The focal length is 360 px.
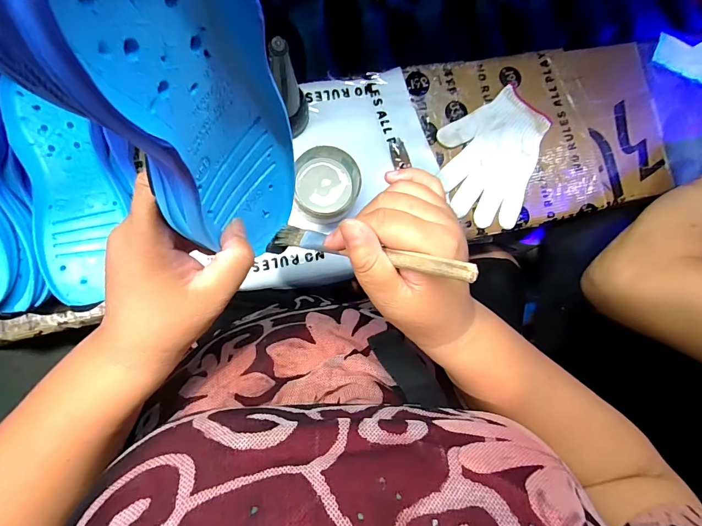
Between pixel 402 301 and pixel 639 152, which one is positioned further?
pixel 639 152

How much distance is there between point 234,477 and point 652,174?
2.254 feet

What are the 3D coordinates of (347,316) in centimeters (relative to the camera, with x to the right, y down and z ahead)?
(-0.3, 5.1, 34.2)

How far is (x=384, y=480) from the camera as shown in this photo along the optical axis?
17.5cm

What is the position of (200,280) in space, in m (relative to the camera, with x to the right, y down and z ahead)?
(-0.091, 0.010, 0.219)

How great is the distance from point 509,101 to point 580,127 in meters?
0.124

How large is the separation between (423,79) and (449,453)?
0.475 metres

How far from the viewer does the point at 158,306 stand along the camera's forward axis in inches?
8.20

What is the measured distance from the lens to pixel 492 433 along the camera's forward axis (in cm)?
21.8

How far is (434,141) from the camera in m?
0.501

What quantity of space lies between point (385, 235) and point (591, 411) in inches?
8.43

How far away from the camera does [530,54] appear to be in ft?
1.747

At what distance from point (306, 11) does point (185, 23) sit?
1.608ft

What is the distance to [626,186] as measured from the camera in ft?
1.801

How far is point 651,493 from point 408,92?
0.480 metres

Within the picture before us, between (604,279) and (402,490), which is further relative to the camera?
(604,279)

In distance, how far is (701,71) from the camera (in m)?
0.588

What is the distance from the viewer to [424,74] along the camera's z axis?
0.503 metres

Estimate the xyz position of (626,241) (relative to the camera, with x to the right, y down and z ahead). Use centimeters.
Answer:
(31.6, -2.5, 41.5)

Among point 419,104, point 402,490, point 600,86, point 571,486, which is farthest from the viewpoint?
point 600,86

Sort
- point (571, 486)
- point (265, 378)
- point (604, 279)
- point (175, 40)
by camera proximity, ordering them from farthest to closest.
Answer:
point (604, 279), point (265, 378), point (571, 486), point (175, 40)

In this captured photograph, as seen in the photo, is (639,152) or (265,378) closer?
(265,378)

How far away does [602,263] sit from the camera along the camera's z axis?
1.402 ft
